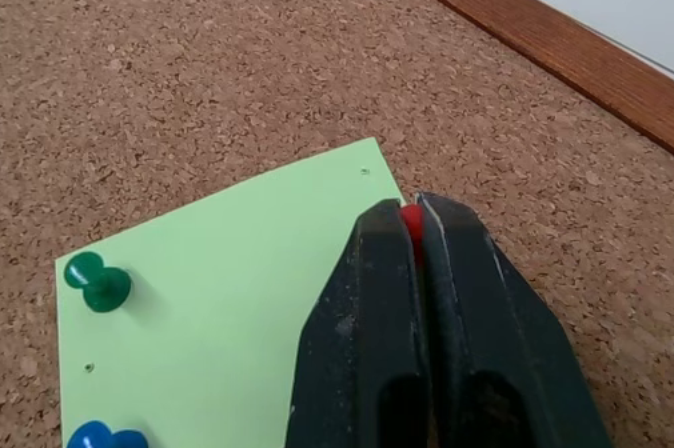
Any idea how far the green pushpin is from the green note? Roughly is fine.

approximately 2 cm

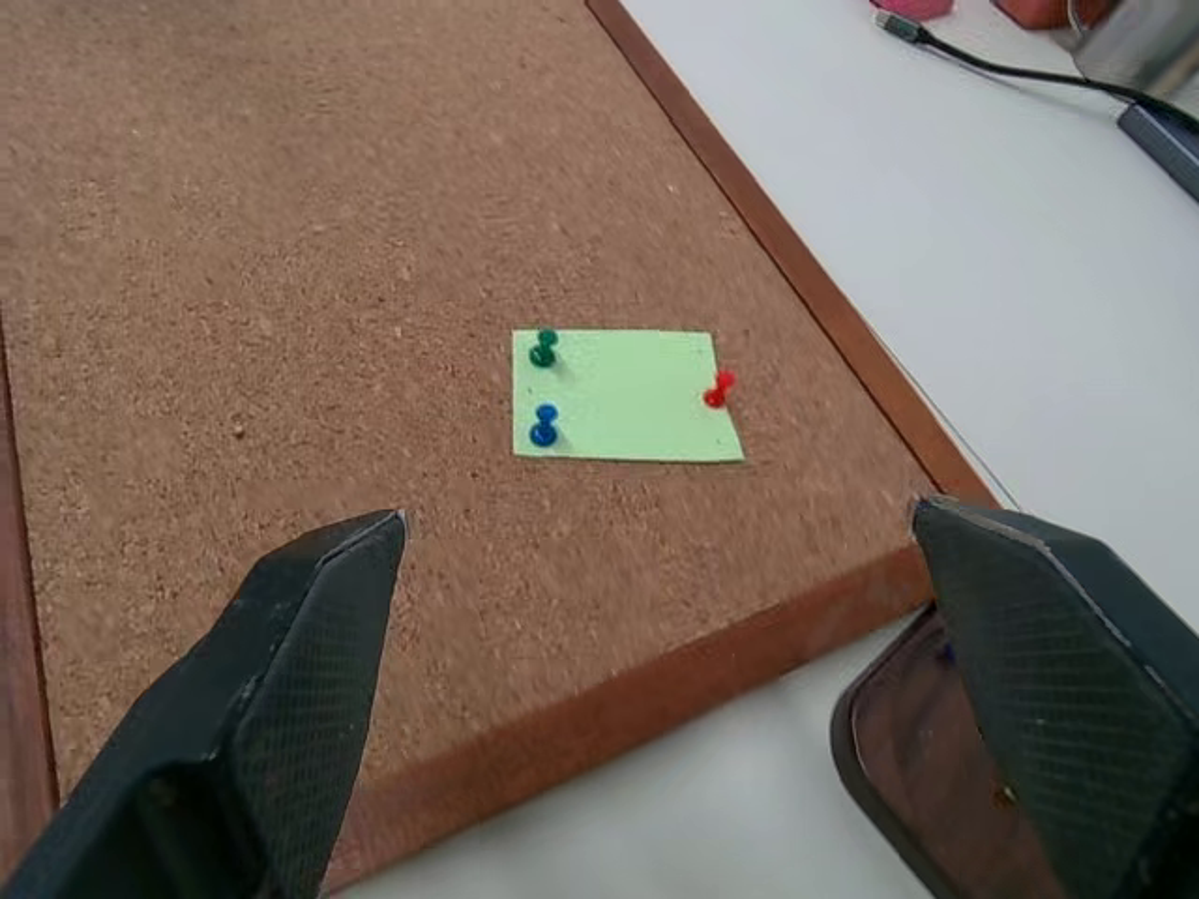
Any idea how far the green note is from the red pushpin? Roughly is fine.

approximately 3 cm

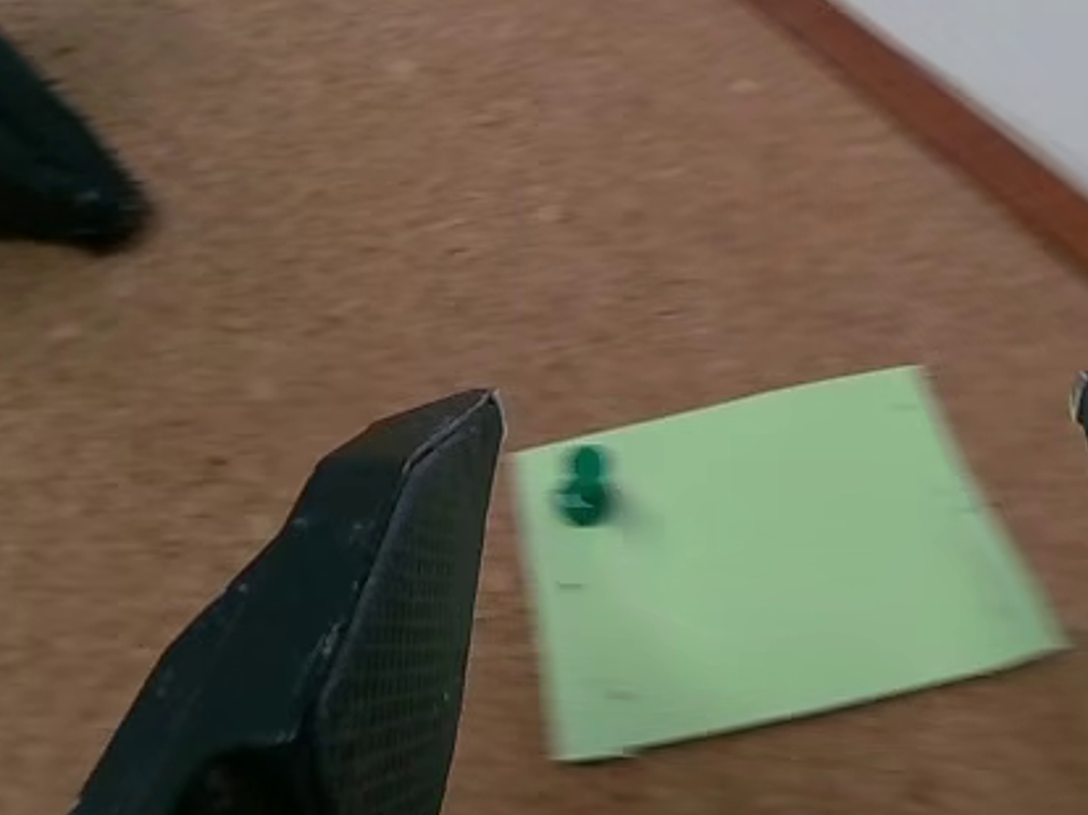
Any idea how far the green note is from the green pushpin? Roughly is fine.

approximately 3 cm

